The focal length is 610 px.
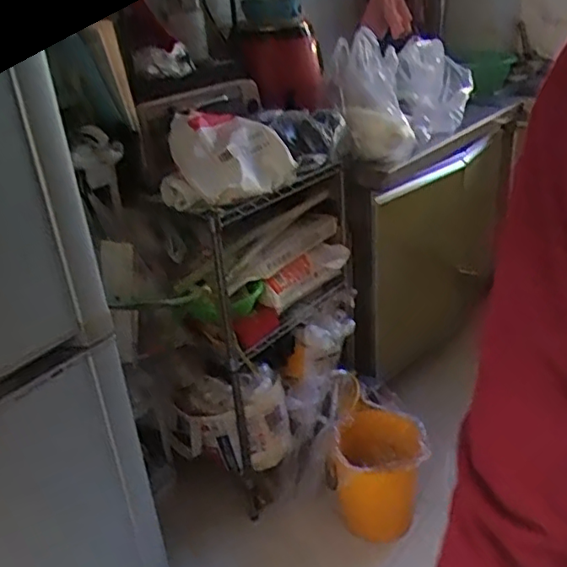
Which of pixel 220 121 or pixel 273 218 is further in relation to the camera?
pixel 273 218

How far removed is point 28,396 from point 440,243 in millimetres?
1230

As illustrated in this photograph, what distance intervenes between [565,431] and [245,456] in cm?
119.6

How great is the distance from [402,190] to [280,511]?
813 mm

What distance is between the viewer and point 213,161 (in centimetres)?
103.0

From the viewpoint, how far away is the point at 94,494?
0.977m

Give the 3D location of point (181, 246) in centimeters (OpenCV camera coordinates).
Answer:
(-20.5, -7.4, 122.6)

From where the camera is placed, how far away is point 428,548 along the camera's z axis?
137.6cm

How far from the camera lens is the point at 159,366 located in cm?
136.3

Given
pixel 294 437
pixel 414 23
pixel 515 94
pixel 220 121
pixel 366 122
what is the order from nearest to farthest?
pixel 220 121
pixel 366 122
pixel 294 437
pixel 414 23
pixel 515 94

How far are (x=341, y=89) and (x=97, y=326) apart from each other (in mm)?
731

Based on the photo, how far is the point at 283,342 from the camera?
1.379 meters

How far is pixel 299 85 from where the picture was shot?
1.244 m

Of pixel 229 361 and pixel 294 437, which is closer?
pixel 229 361

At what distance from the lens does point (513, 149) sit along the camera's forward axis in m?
1.775

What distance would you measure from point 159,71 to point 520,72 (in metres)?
1.307

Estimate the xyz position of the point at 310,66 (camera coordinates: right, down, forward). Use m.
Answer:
(0.056, -0.447, 1.248)

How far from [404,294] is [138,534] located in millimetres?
901

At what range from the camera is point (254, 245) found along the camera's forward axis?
129.1 cm

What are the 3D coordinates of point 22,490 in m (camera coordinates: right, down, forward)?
(-0.361, 0.286, 0.838)

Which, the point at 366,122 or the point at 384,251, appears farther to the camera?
the point at 384,251

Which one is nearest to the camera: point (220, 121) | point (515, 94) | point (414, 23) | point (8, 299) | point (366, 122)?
point (8, 299)

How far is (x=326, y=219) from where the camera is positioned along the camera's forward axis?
1395mm
